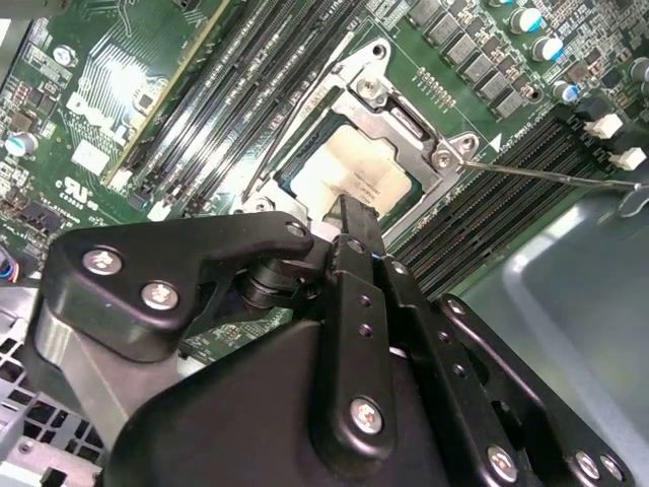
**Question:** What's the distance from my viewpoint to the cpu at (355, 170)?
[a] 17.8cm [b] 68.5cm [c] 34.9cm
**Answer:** [a]

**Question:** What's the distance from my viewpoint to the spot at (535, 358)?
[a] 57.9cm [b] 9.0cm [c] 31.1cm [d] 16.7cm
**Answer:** [d]

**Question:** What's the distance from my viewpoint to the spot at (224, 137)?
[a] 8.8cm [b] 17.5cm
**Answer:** [b]

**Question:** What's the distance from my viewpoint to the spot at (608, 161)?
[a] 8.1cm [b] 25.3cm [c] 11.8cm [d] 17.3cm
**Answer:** [d]

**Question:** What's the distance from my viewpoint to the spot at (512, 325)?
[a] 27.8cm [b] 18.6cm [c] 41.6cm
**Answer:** [b]

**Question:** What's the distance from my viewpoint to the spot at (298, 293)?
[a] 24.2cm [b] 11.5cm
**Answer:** [b]

